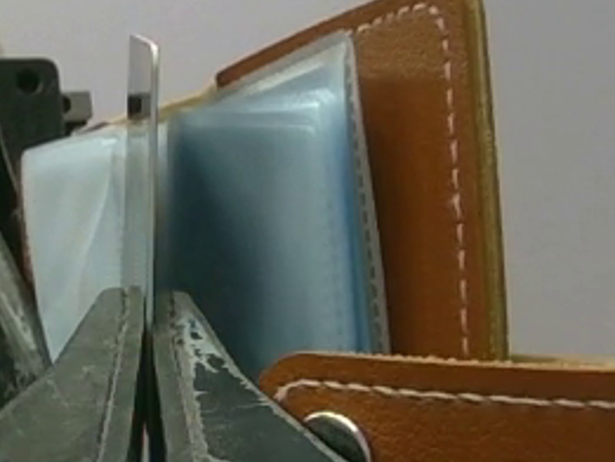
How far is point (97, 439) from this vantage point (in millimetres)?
87

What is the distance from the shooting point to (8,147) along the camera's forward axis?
273mm

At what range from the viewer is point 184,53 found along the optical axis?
2.370 feet

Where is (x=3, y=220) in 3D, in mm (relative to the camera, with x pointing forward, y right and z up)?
(265, -81, 3)

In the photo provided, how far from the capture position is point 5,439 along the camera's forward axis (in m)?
0.086

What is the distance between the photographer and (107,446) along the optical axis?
0.285 feet

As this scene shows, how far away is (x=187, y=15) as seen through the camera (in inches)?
28.45

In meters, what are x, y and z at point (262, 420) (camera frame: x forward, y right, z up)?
(0.095, -0.004, -0.017)

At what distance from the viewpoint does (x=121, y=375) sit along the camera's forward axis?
105 millimetres

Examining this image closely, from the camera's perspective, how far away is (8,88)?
283 millimetres

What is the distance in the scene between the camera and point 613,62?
0.782 m
